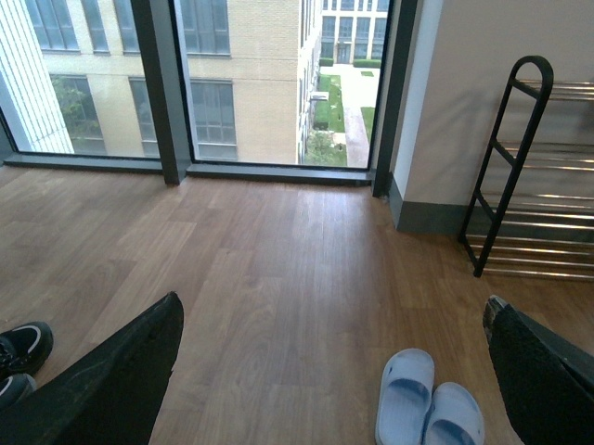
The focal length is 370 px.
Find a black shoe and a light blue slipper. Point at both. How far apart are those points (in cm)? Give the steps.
Black shoe: pixel (25, 345), depth ≈ 66.8 cm
Light blue slipper: pixel (406, 380), depth ≈ 60.8 cm
Offset in the image plane ≈ 67.7 cm
Depth offset = 66.8 - 60.8 = 6.0 cm
Distance = √(offset in the image plane² + depth offset²) = √(67.7² + 6.0²) = 68.0 cm
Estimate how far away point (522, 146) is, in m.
0.731
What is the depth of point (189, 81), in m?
1.367
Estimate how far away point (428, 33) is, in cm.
88.8
